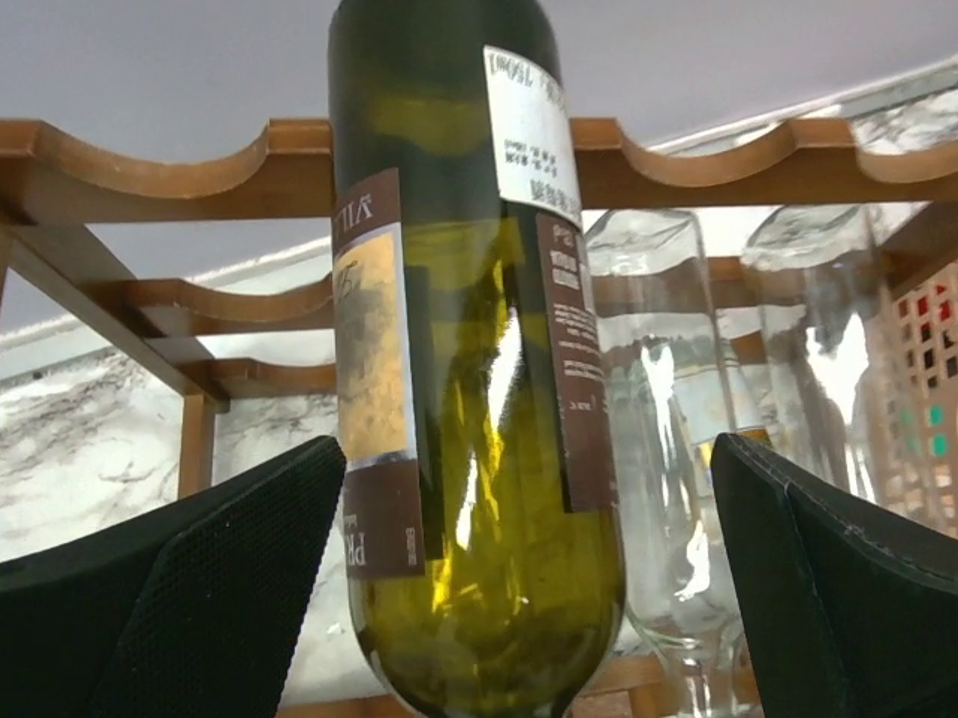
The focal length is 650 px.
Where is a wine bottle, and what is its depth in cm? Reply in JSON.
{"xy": [482, 537], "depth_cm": 14.9}
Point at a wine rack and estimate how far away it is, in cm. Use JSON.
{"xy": [15, 183], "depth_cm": 20.7}
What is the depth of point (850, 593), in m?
0.083
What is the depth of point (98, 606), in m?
0.069
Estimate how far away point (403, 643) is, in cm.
14.9
